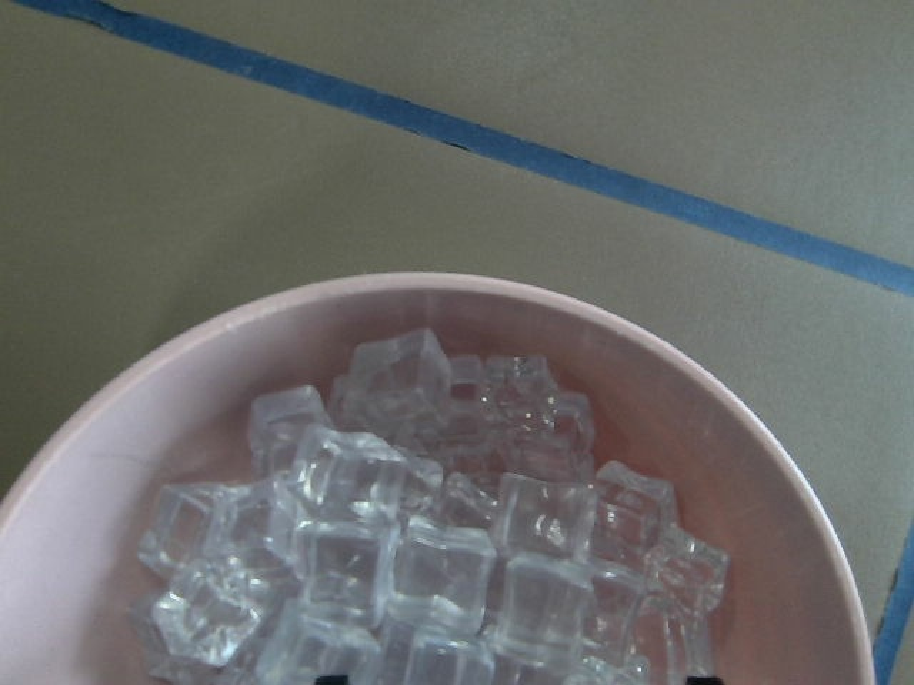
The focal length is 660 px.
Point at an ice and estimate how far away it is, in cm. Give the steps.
Pixel: (443, 567)
Opposite edges: (431, 622), (452, 526)
Span in the image = √((452 − 431)² + (622 − 526)²) = 98 px
Physical span ≈ 2.5 cm
Distance = focal length × physical span / span in the image = 660 × 2.5 / 98 = 16.8 cm
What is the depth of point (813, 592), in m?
0.15
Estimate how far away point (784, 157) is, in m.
0.25
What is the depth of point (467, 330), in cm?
17.4
